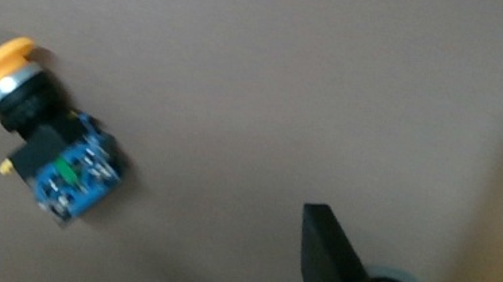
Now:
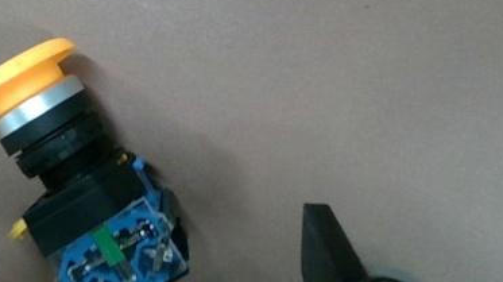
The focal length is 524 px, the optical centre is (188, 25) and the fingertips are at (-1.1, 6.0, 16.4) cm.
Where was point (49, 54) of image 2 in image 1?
[13, 48]
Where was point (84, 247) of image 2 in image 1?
[49, 172]
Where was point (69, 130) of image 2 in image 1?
[32, 97]
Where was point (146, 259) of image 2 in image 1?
[92, 178]
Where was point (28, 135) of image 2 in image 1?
[6, 103]
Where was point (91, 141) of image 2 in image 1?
[48, 104]
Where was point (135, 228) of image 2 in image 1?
[82, 157]
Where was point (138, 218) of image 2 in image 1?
[83, 150]
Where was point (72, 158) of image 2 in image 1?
[36, 116]
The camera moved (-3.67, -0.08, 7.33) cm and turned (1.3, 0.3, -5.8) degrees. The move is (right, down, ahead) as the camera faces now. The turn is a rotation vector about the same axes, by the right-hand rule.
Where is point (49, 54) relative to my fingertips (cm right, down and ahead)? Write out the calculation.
Same point in image 1: (13, 48)
Lens distortion: small
With the camera's turn undone = (13, 48) rotated by (-1.3, -0.3, 5.8) degrees = (8, 42)
Parallax in x = 8 - 49 = -41 px
Pixels from centre = 8 - 188 = -180 px
Depth = (focal length * move right - pixels from centre * move ahead) / parallax = (524 * (-3.67) - (-180) * 7.33) / (-41) = (-1923.08 - (-1319.4)) / (-41) = -603.68 / (-41) = 14.7 cm
Right of the camera = (x - centre x) * depth / focal length = (49 - 188) * 14.7 / 524 = -3.9 cm
Down from the camera = (y - centre y) * depth / focal length = (54 - 25) * 14.7 / 524 = 0.8 cm
Offset = (right, down, depth) - fingertips = (-3.9, 0.8, 14.7) - (-1.1, 6.0, 16.4) = (-2.8, -5.2, -1.7) cm
If I closed now, would that point be between the fingertips? no
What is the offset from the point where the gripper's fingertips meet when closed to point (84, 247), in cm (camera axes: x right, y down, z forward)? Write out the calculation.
Same point in image 1: (49, 172)
Lens distortion: small
With the camera's turn undone = (49, 172) rotated by (-1.3, -0.3, 5.8) degrees = (30, 170)
Parallax in y = 170 - 247 = -77 px
Pixels from centre = 170 - 25 = 145 px
Depth = (focal length * move down - pixels from centre * move ahead) / parallax = (524 * (-0.08) - 145 * 7.33) / (-77) = (-41.92 - 1062.85) / (-77) = -1104.77 / (-77) = 14.3 cm
Right of the camera = (x - centre x) * depth / focal length = (84 - 188) * 14.3 / 524 = -2.8 cm
Down from the camera = (y - centre y) * depth / focal length = (247 - 25) * 14.3 / 524 = 6.1 cm
Offset = (right, down, depth) - fingertips = (-2.8, 6.1, 14.3) - (-1.1, 6.0, 16.4) = (-1.7, 0.1, -2.1) cm
If I closed now, would that point be between the fingertips? yes
